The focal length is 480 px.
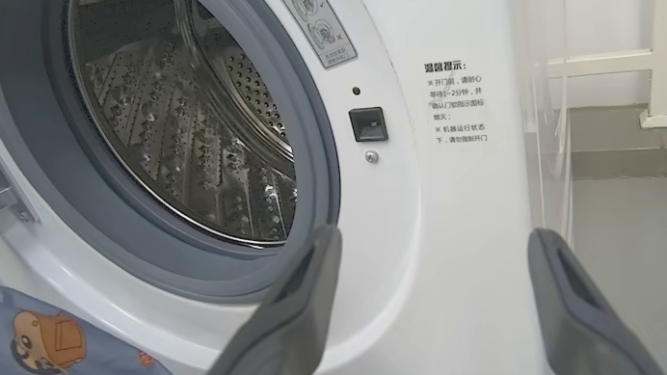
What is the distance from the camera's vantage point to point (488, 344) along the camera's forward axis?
1.049 feet

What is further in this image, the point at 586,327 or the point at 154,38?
the point at 154,38

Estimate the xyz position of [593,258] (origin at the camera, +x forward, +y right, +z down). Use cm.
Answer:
(75.7, 44.6, 12.6)

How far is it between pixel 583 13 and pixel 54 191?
912 mm

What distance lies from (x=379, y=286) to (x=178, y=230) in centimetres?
26.9

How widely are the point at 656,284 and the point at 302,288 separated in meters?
0.776

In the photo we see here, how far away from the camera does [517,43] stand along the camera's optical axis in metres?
0.217

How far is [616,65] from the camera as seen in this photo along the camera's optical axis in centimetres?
85.7

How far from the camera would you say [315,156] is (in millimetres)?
324

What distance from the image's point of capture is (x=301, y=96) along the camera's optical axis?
0.304 m

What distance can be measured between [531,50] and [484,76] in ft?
0.116

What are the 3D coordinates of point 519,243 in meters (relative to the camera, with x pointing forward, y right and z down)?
(0.266, 0.109, 0.034)

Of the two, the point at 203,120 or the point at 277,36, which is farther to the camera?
the point at 203,120

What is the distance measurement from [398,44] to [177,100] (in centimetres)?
52.0

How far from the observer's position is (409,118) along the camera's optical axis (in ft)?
0.848

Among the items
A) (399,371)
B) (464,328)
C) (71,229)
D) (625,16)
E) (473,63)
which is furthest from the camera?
(625,16)

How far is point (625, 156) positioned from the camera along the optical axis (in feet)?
2.911

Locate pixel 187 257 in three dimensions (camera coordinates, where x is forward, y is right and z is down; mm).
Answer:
(511, -143, 70)

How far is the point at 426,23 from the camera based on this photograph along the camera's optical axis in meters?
0.225

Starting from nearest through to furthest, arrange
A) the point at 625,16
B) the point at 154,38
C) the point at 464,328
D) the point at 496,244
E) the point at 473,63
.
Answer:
1. the point at 473,63
2. the point at 496,244
3. the point at 464,328
4. the point at 154,38
5. the point at 625,16

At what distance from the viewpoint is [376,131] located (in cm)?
29.2

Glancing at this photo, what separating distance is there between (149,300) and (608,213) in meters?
0.782

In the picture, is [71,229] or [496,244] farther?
[71,229]
